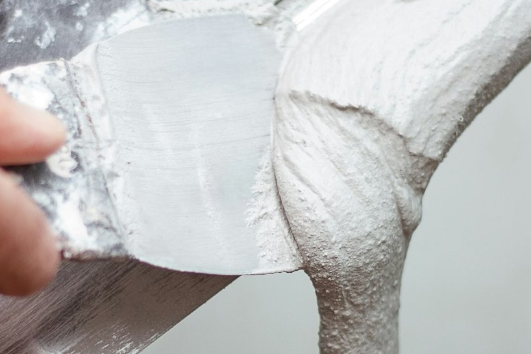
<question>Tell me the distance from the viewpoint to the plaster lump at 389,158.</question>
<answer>27.6 cm</answer>
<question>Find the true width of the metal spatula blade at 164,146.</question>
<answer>6.3 cm</answer>
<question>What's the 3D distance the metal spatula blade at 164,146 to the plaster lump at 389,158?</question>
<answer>6.0 cm</answer>
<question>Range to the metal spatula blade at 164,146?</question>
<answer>26.7 cm</answer>
